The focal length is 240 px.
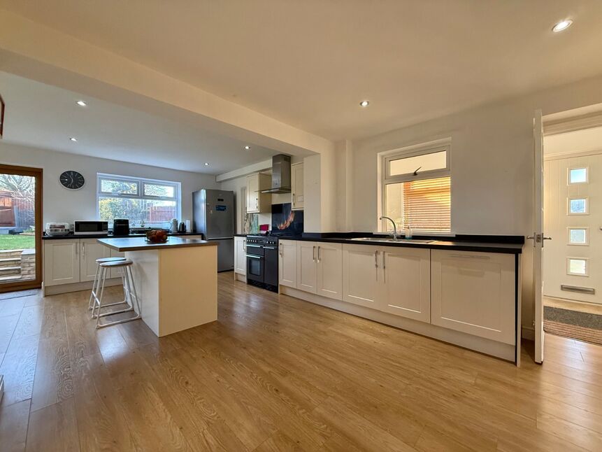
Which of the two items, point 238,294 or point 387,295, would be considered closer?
point 387,295

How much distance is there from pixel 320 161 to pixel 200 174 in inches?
155

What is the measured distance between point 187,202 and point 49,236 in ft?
8.56

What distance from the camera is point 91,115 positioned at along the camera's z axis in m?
2.92

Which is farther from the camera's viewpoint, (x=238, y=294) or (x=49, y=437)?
(x=238, y=294)

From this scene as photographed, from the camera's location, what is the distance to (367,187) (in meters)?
3.61

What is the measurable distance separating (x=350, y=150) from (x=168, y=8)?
2.82 metres

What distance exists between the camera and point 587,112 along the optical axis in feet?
7.27

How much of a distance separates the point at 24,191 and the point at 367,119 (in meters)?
5.70

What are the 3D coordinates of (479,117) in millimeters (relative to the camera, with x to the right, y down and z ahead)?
(1940, -1183, 2637)

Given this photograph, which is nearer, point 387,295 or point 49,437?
point 49,437

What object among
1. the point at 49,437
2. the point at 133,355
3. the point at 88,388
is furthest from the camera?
the point at 133,355

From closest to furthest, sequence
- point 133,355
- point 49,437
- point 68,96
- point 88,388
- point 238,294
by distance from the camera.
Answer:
point 49,437 → point 88,388 → point 133,355 → point 68,96 → point 238,294

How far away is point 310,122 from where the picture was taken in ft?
10.3

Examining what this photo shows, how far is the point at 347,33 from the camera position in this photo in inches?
64.7

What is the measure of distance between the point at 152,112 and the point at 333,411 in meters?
2.84

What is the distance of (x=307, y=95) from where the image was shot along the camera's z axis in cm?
246

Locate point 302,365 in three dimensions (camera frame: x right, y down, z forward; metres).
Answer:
(0.01, 1.10, 1.91)

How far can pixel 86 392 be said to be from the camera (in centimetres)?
158

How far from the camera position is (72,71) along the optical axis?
1.69 metres

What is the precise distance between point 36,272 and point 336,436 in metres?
5.70

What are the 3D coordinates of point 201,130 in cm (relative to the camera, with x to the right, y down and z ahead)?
(-138, -133, 337)

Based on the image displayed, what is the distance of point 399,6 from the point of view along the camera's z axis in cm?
143
